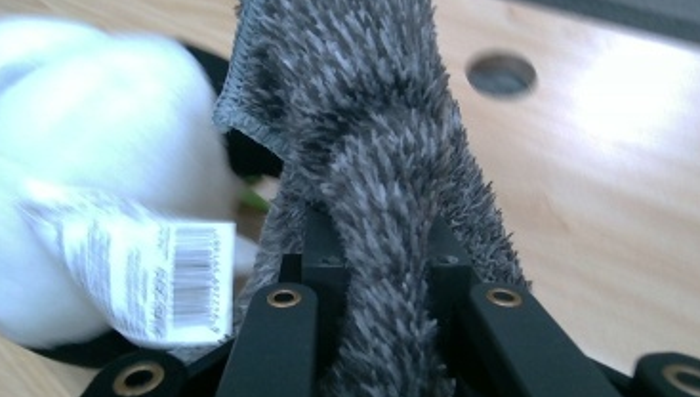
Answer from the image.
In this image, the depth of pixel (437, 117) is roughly 3.3 in.
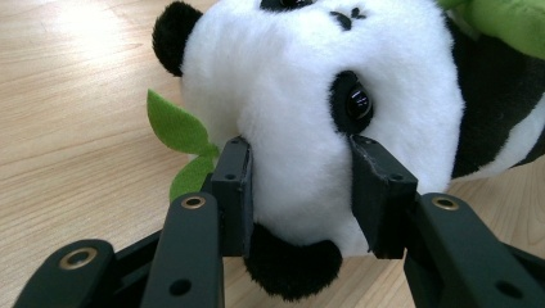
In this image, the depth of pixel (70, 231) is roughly 4.9 in.
